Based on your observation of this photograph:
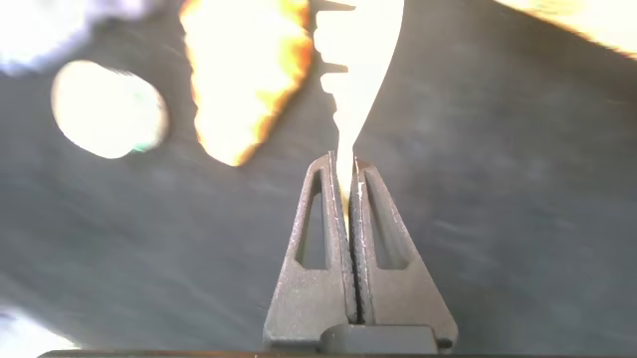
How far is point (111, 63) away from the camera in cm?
27.3

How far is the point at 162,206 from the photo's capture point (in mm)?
290

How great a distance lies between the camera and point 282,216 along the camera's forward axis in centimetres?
26.1

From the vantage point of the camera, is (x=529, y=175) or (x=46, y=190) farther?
(x=46, y=190)

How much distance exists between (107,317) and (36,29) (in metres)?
0.278

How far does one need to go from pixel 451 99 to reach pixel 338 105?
0.249ft

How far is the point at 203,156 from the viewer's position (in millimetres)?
269

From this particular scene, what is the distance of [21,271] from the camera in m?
0.350

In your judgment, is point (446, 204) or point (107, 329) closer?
point (446, 204)

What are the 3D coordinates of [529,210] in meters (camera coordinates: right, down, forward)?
(0.142, 0.019, 0.215)

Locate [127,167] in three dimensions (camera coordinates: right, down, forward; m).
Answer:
(-0.171, -0.013, 0.291)

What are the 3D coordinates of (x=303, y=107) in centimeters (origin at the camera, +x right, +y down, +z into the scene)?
(-1.0, -5.5, 24.0)

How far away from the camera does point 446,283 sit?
0.238 m

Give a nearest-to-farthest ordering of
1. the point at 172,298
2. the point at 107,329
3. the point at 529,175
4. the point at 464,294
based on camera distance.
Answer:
the point at 529,175, the point at 464,294, the point at 172,298, the point at 107,329

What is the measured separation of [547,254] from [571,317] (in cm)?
4.8

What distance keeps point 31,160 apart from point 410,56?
365 millimetres

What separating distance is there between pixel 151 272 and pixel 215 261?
0.073 meters

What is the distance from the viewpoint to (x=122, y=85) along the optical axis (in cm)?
23.7

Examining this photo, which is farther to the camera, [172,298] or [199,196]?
[172,298]

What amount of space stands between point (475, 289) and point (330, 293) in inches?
7.75

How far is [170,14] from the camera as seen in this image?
0.825ft

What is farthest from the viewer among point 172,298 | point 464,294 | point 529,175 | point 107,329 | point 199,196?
point 107,329

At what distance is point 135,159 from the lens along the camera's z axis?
28.8 centimetres
